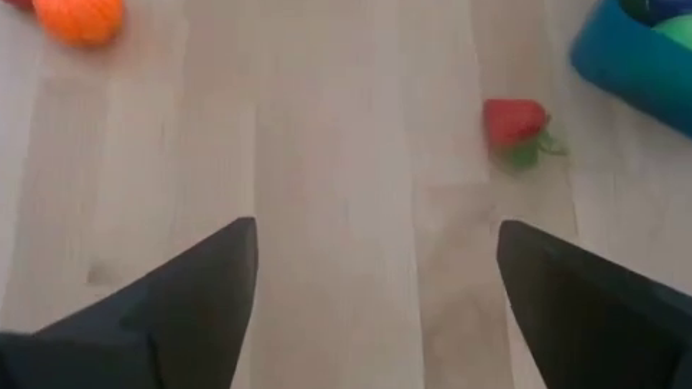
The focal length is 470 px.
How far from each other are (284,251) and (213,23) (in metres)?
0.162

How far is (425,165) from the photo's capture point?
0.949 feet

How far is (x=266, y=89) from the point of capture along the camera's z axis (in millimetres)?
297

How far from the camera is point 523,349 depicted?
0.266 m

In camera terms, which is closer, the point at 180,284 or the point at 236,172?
the point at 180,284

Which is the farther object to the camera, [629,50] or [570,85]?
[570,85]

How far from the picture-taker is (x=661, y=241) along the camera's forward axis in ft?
0.929

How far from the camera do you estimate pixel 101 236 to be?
271mm

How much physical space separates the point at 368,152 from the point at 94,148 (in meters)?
0.171

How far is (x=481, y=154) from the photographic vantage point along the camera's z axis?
292mm

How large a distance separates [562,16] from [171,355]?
0.337 metres

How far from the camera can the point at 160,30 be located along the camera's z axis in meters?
0.304

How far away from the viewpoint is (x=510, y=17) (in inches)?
12.39

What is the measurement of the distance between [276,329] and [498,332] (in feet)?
0.408

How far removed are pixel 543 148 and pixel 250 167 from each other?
0.177 meters

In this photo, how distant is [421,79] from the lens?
30.3 centimetres

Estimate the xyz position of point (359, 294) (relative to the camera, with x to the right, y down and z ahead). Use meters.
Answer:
(0.007, 0.057, 0.269)

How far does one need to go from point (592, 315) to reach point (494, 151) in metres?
0.225

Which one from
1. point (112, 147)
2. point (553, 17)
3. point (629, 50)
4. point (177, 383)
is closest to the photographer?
point (177, 383)

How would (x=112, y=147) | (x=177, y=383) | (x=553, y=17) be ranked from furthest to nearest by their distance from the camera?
1. (x=553, y=17)
2. (x=112, y=147)
3. (x=177, y=383)

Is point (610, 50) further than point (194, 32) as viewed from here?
No

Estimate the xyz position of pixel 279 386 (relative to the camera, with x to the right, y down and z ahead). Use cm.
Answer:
(-3.6, 10.4, 25.6)

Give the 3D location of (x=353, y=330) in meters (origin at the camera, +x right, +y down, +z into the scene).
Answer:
(0.004, 0.076, 0.264)
